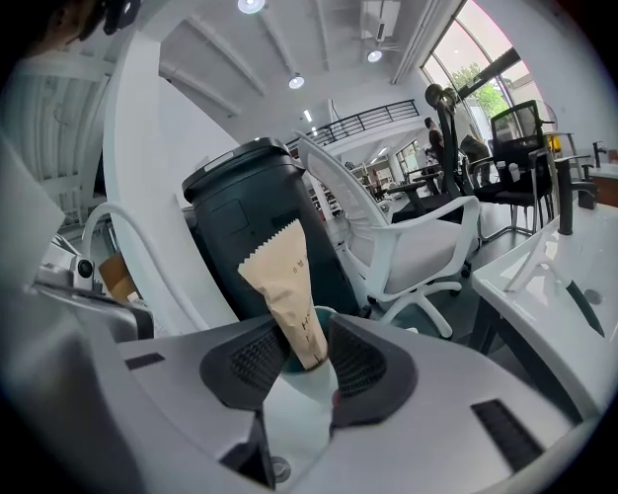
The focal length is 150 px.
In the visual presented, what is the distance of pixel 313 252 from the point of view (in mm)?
621

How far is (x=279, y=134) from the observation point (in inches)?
188.03

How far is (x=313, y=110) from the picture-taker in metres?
4.16

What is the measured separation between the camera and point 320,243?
63.1 cm

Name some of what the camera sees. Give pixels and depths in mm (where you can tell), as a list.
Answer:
- dark cabinet (242, 206): 547 mm
- cup (325, 319)
- white chair (409, 242): 382 mm
- packet (291, 291): 79 mm

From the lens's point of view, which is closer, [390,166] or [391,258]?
[391,258]

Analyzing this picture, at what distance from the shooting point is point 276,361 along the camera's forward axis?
0.09m

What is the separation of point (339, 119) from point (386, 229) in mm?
6165

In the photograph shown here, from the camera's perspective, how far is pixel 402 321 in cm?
61.9

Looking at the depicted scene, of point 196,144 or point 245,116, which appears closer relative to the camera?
point 196,144

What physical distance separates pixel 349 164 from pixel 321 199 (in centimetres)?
162.4

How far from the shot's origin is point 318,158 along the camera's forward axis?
0.36m

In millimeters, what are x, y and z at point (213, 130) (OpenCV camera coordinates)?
(-1729, -2081, 2002)

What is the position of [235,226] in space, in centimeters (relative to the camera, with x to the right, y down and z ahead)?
(-29.5, -8.0, 56.0)

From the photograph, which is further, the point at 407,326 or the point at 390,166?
the point at 390,166

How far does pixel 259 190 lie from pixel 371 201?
16.28 inches

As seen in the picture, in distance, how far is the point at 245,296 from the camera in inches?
24.81

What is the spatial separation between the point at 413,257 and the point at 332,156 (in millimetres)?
363
